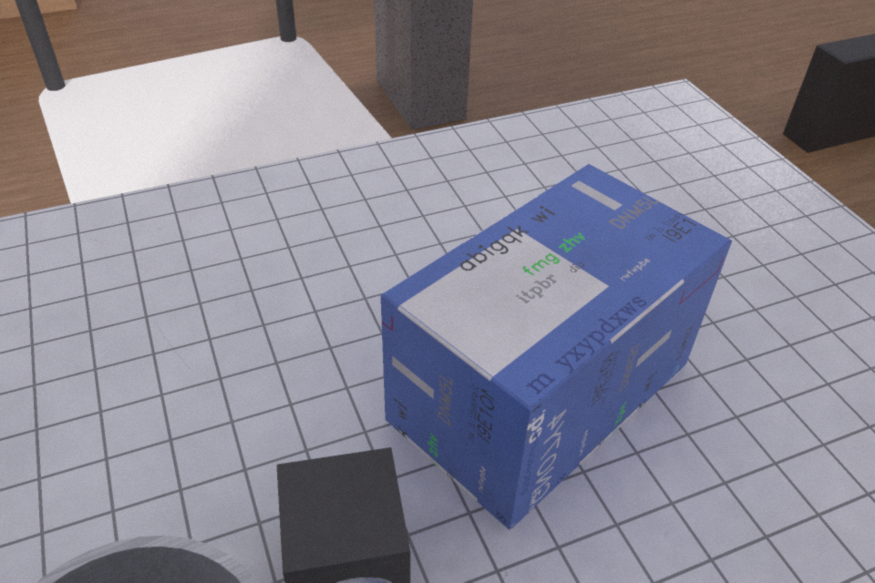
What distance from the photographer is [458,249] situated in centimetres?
29.9

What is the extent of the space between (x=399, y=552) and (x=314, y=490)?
3.7cm

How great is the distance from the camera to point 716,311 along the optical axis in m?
0.386

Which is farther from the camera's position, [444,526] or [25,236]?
[25,236]

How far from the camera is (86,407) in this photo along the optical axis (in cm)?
33.5

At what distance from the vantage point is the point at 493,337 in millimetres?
267

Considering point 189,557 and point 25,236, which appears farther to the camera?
point 25,236

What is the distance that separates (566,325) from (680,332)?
7.6 centimetres

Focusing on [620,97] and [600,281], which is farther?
[620,97]

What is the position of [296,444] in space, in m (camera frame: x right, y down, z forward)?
(-0.058, 0.063, 0.324)

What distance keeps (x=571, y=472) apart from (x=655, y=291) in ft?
0.274

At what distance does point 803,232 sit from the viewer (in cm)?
43.2

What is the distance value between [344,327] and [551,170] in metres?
0.174

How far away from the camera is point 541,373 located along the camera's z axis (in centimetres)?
25.6

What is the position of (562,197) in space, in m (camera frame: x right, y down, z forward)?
(0.052, -0.039, 0.325)

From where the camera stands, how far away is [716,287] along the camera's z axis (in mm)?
399

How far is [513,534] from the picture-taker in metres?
0.297
